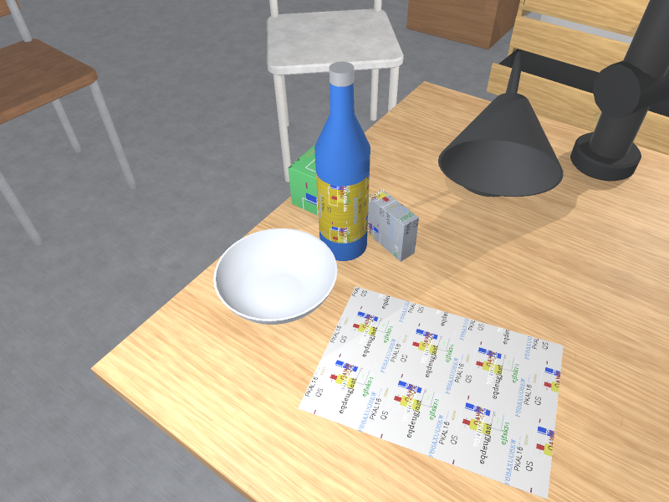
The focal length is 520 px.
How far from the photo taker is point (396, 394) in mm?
650

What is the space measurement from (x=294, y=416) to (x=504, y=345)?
0.295 metres

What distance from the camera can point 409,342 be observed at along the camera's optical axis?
0.703 meters

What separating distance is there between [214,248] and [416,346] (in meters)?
1.150

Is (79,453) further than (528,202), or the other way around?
(79,453)

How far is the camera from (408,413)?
2.072 feet

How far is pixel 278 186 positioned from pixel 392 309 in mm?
1270

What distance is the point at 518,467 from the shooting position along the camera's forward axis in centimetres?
58.4

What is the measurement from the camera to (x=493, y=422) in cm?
62.1

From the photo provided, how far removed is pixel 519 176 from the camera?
633 millimetres

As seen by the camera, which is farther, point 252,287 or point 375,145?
point 375,145

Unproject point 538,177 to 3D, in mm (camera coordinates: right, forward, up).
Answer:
(242, 613, 87)

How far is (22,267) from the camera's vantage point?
1.676m

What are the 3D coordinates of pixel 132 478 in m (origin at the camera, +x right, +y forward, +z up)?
(-0.470, 1.202, -0.530)

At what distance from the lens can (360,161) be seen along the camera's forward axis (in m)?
0.682

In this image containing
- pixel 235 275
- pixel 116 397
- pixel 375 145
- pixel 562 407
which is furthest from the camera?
pixel 116 397

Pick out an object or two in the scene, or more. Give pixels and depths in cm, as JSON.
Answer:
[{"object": "box", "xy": [392, 225], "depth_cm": 77.6}, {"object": "bowl", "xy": [275, 275], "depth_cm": 78.6}, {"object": "bottle", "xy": [343, 171], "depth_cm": 68.3}]

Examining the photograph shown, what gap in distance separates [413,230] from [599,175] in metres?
0.402
